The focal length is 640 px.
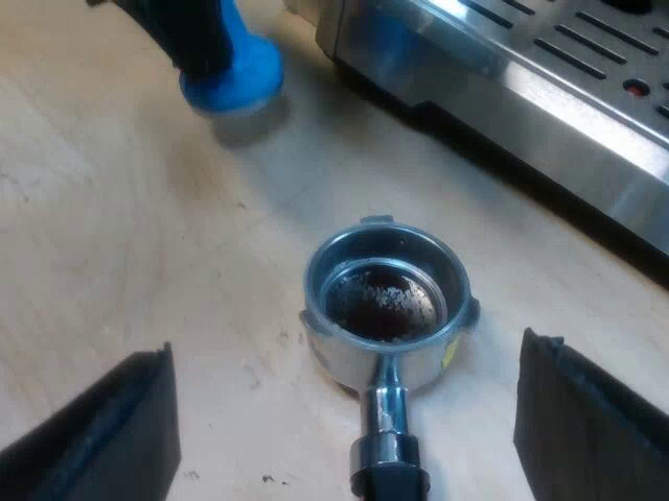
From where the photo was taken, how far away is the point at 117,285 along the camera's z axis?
27.3 cm

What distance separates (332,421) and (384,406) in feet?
0.097

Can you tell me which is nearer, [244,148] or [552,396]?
[552,396]

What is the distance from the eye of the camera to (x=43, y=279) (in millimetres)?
274

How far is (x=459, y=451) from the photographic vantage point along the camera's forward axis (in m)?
0.231

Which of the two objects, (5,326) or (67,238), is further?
(67,238)

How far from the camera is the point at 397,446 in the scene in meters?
0.205

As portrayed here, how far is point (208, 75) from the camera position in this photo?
0.948 ft

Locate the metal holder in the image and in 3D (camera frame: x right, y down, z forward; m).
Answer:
(388,238), at (0.017, -0.009, 0.245)

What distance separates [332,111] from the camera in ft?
1.117

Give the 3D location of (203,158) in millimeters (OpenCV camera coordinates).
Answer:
(-70, -52, 319)

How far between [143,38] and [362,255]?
0.221 metres

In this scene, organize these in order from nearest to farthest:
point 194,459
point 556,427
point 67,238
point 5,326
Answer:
1. point 556,427
2. point 194,459
3. point 5,326
4. point 67,238

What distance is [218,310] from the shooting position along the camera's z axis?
0.265m

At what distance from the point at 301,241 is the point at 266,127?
0.079 metres

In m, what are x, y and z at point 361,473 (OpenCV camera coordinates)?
(0.006, 0.067, 0.204)

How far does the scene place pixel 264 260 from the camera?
0.281m

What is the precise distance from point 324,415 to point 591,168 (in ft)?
0.477
